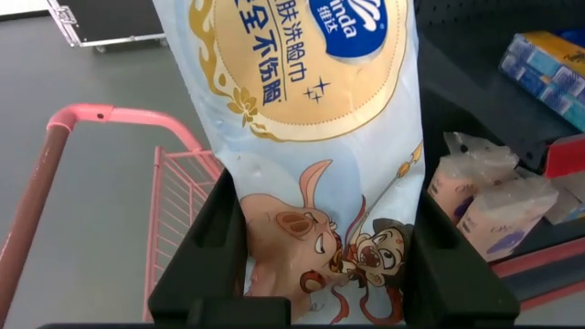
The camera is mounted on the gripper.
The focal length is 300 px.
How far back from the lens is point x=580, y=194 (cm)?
Around 64.3 cm.
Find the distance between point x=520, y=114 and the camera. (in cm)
The camera is 36.6 cm from point x=520, y=114.
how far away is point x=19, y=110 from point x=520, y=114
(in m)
Roughly 2.492 m in a straight line.
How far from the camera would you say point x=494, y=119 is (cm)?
39.5 cm.
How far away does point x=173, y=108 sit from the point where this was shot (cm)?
Roughly 184.0 cm from the viewpoint.
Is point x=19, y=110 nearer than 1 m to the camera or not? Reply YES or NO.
NO
